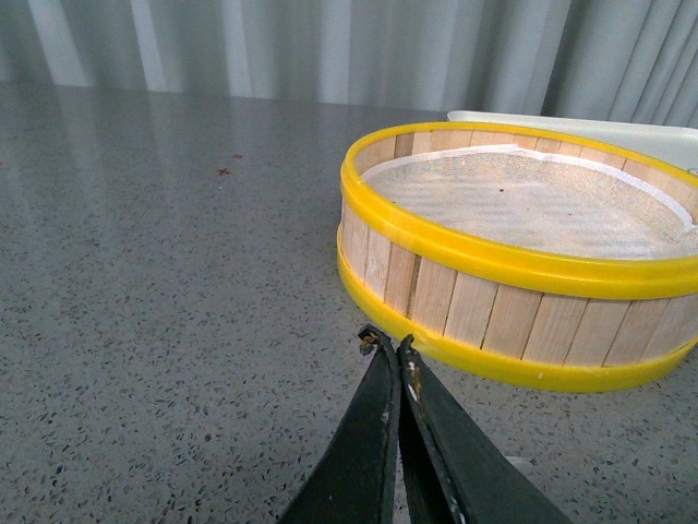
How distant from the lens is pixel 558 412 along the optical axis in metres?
0.189

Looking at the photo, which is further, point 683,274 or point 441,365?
point 441,365

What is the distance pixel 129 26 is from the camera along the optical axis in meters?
0.678

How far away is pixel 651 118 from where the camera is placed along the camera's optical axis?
67.9 cm

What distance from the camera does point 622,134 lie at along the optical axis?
639mm

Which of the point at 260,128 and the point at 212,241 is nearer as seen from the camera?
the point at 212,241

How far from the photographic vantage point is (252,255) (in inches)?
11.22

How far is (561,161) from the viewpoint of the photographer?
0.341 m

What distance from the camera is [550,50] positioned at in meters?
0.644

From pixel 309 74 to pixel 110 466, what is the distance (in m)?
0.664

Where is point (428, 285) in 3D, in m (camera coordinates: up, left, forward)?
(-0.008, -0.036, 0.196)

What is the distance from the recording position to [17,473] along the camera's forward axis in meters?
0.152

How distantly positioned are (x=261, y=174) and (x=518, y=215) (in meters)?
0.238

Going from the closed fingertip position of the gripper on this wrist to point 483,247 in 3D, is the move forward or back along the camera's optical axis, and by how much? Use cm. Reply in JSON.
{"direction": "forward", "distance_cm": 7.2}

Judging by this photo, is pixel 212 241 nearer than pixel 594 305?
No

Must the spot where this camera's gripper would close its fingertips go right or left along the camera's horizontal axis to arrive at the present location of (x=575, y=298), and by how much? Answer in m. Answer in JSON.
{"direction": "right", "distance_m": 0.082}

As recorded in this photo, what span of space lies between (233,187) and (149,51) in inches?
17.29

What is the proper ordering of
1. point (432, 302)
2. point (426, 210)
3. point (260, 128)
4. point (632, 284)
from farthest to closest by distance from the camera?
point (260, 128) → point (426, 210) → point (432, 302) → point (632, 284)

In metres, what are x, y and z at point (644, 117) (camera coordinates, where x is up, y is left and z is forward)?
(0.237, -0.464, 0.677)

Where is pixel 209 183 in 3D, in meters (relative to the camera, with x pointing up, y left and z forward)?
(0.076, 0.124, 0.389)

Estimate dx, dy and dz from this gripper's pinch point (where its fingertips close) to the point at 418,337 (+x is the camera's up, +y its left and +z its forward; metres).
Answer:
(-0.012, -0.025, 0.109)

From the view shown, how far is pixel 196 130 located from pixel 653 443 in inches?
21.31

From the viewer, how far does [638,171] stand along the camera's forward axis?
30.5 cm

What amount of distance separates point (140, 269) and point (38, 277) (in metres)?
0.056

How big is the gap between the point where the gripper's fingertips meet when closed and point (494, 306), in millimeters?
98

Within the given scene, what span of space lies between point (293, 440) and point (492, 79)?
686 mm

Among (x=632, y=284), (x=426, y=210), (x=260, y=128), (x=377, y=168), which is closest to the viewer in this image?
(x=632, y=284)
